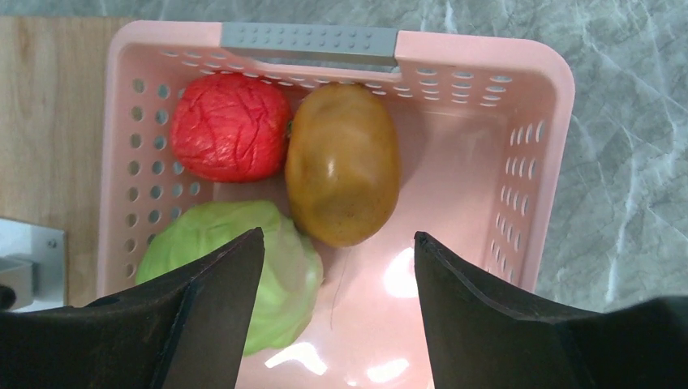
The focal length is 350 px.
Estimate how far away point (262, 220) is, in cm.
18.2
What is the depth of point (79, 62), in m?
0.271
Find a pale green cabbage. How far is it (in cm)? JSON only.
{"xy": [216, 220], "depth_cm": 17.7}
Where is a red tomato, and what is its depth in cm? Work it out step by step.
Pixel: (233, 113)
Edges: (222, 181), (237, 74)
Size in pixels = √((237 - 222)² + (181 - 74)²) = 108 px
Physical size ≈ 5.9 cm
Distance = focal length · physical size / size in pixels = 350 · 5.9 / 108 = 19.1 cm
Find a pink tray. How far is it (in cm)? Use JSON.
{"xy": [476, 95], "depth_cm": 16.9}
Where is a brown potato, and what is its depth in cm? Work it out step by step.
Pixel: (342, 169)
Edges: (343, 84), (343, 246)
Size in pixels = 246 - 84 = 162 px
Physical size ≈ 8.5 cm
Distance = focal length · physical size / size in pixels = 350 · 8.5 / 162 = 18.4 cm
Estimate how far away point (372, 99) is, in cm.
17.7
